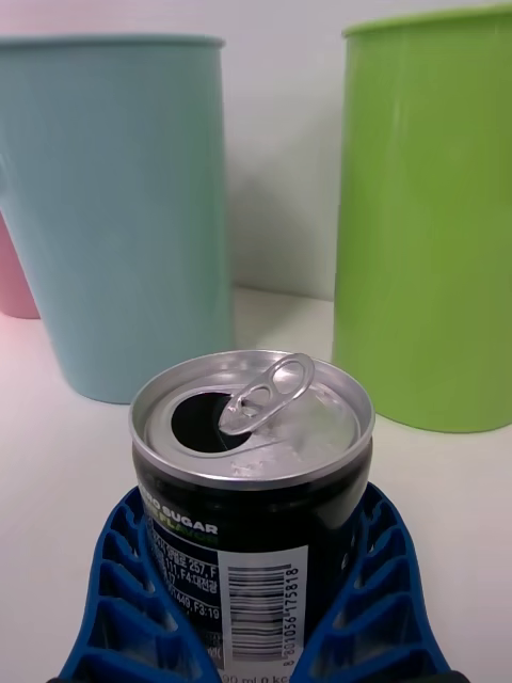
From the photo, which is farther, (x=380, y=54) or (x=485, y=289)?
(x=485, y=289)

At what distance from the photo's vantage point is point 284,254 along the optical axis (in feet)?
1.429

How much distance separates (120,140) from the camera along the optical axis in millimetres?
215

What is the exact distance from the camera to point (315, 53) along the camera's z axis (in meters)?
0.334

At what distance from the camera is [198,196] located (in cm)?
25.7

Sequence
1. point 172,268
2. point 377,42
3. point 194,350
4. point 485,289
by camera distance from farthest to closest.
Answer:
point 194,350, point 172,268, point 485,289, point 377,42

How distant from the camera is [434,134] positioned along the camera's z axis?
0.188 metres

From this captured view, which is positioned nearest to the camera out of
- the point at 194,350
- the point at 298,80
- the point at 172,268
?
the point at 172,268

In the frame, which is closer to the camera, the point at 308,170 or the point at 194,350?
the point at 194,350

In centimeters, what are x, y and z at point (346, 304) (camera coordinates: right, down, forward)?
(6.3, -2.7, 27.8)

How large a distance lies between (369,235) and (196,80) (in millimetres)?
128

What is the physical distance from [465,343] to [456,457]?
72 mm

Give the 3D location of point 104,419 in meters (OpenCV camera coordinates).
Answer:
(-0.104, 0.053, 0.295)

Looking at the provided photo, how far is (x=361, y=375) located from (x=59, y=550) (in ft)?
0.677

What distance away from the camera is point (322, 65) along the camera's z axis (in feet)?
1.105

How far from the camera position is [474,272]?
0.696ft

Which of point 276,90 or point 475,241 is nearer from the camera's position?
point 475,241

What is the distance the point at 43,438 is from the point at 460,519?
10.24 inches

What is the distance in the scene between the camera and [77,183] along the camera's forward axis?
22.2cm

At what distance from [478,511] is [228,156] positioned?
36.1 cm

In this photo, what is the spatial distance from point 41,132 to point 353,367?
23.0 cm

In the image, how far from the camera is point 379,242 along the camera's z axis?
0.233m

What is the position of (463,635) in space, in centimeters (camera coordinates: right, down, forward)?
(8.8, 12.1, 17.3)
